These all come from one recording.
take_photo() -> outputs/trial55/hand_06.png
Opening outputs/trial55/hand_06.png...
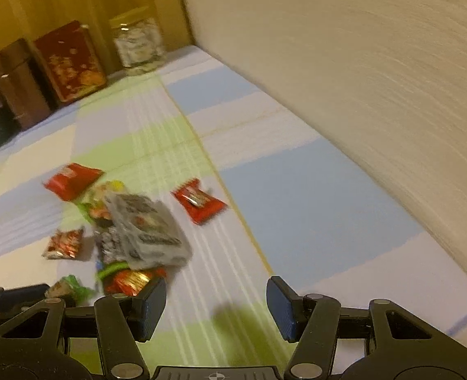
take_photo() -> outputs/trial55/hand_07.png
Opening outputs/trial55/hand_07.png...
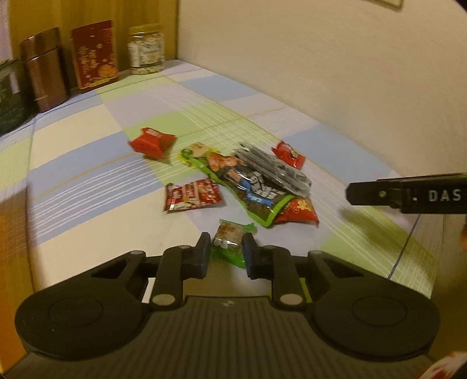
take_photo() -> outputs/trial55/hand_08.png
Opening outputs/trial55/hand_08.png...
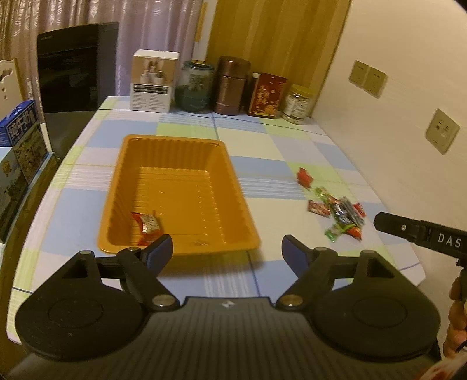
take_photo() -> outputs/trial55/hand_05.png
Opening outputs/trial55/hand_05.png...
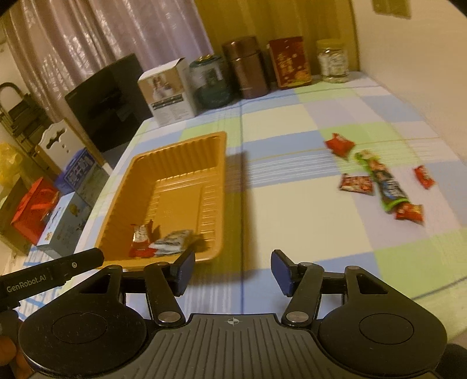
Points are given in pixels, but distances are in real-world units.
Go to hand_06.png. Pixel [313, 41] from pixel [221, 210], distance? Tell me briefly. The estimated distance from pixel [221, 210] to pixel [313, 41] is 18.4 cm.
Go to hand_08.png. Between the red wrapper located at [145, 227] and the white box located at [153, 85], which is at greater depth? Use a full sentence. Of the red wrapper located at [145, 227] and the white box located at [153, 85], the more distant from the viewpoint is the white box.
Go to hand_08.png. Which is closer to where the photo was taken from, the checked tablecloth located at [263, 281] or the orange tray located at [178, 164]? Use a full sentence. Comparing the checked tablecloth located at [263, 281] and the orange tray located at [178, 164], the smaller distance from the camera belongs to the checked tablecloth.
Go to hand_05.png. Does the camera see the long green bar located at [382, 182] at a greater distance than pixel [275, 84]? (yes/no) no
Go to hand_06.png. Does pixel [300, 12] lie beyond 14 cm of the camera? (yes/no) yes
